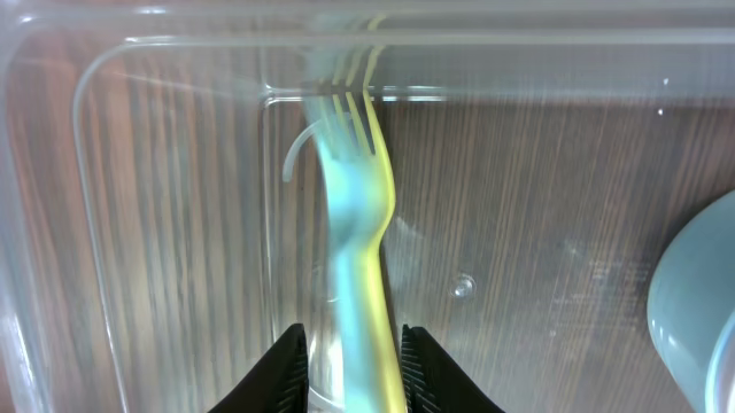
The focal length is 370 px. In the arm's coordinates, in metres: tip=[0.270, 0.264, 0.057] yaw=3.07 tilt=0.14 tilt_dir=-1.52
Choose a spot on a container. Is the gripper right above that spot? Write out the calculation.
Container: at (164, 271)
Spot straight below the gripper: (367, 252)
Offset right in the picture: about -0.092 m
Offset up in the picture: about -0.017 m
Picture right, in the arm's axes = (cos(yaw), sin(yaw)) = (cos(3.07), sin(3.07)) = (-0.997, 0.072)
Picture up, in the arm's axes = (-sin(yaw), cos(yaw)) = (-0.072, -0.997)
Move = offset right * picture right + offset up * picture up = -0.092 * (-0.997, 0.072) + (-0.017) * (-0.072, -0.997) = (0.093, 0.010) m
Goal = tip + move = (0.270, 0.264) + (0.093, 0.010) = (0.363, 0.274) m
Distance to move = sqrt(0.093^2 + 0.010^2) = 0.094 m
Lined up (within 0.02 m)? 0.094 >= 0.02, so no
